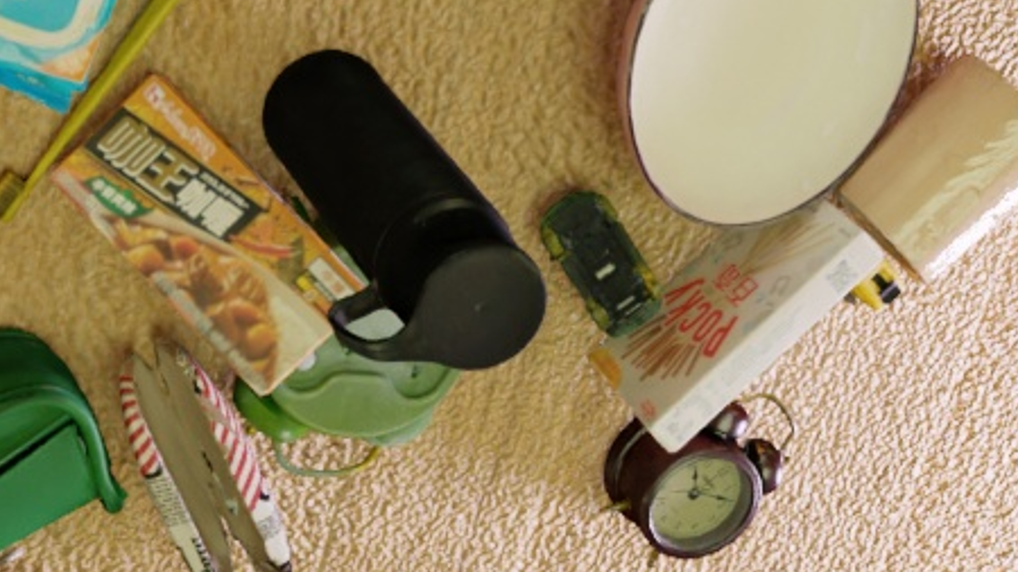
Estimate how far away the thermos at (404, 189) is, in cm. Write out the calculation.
Edges: (284, 67), (501, 364)
Physical size across the line of sight ≈ 17.1 cm
Size in the image = √((501 - 284)² + (364 - 67)²) = 368 px
Focal length ≈ 2080 px
Distance = focal length × physical size / size in the image = 2080 × 17.1 / 368 = 96.7 cm
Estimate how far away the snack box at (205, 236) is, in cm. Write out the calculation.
Edges: (99, 126), (320, 348)
Physical size across the line of sight ≈ 15.6 cm
Size in the image = √((320 - 99)² + (348 - 126)²) = 313 px
Distance = focal length × physical size / size in the image = 2080 × 15.6 / 313 = 103.7 cm
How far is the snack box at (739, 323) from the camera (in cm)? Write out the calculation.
Edges: (630, 412), (848, 215)
Physical size across the line of sight ≈ 16.3 cm
Size in the image = √((848 - 630)² + (412 - 215)²) = 294 px
Distance = focal length × physical size / size in the image = 2080 × 16.3 / 294 = 115.3 cm
